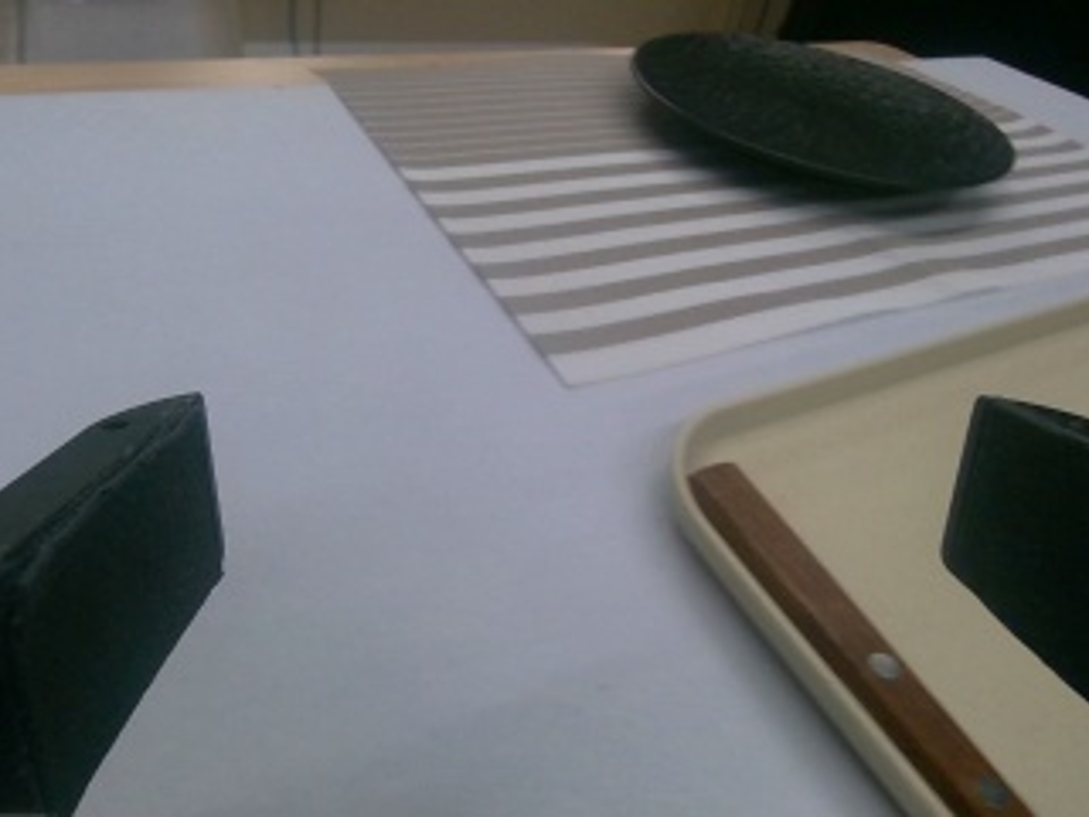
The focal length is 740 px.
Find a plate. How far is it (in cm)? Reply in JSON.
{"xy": [825, 107], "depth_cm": 43.6}
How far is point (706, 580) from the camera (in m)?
0.184
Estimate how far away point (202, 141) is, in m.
0.323
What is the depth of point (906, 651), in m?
0.177
